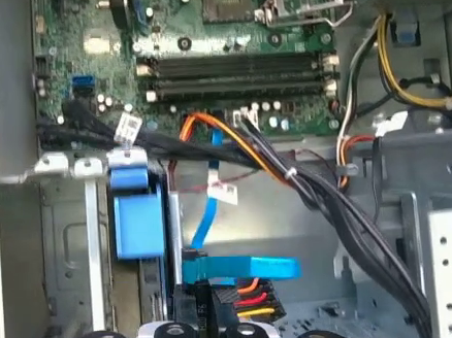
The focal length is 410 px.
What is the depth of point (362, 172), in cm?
29.5
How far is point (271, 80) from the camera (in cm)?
32.6
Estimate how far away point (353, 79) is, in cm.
33.7
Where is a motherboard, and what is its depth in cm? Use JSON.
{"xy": [181, 4], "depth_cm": 33.4}
